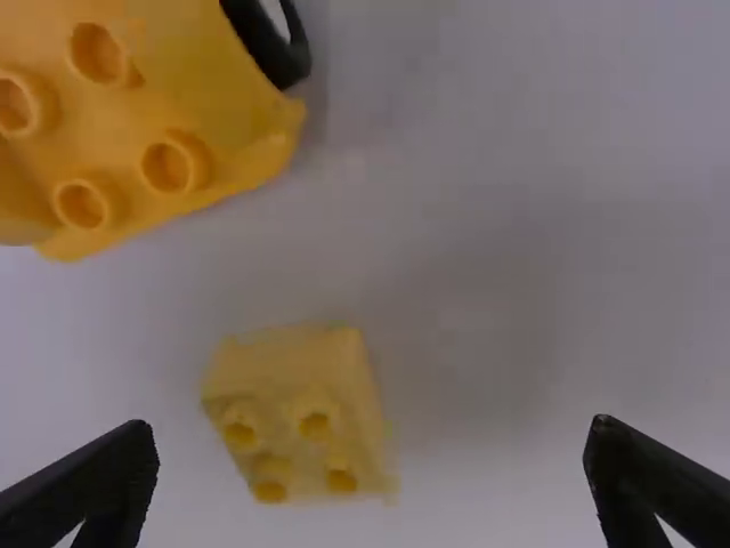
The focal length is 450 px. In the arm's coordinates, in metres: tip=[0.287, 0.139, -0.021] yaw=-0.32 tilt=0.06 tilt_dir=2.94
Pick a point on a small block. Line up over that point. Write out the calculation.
Small block: at (299, 417)
Spot straight below the gripper: (369, 442)
Gap right in the image ≈ -0.014 m
Gap up in the image ≈ 0.008 m
Image right, in the arm's axes = (cos(yaw), sin(yaw)) = (cos(-0.32), sin(-0.32)) = (0.949, -0.315)
Image up, in the arm's axes = (-sin(yaw), cos(yaw)) = (0.315, 0.949)
Move = gap right · image right + gap up · image up = -0.014 · (0.949, -0.315) + 0.008 · (0.315, 0.949) = (-0.011, 0.012) m
Goal = tip + move = (0.287, 0.139) + (-0.011, 0.012) = (0.276, 0.151) m
Distance to move = √((-0.011)² + 0.012²) = 0.016 m
Lined up already (within 0.02 m)? 0.016 < 0.02, so yes
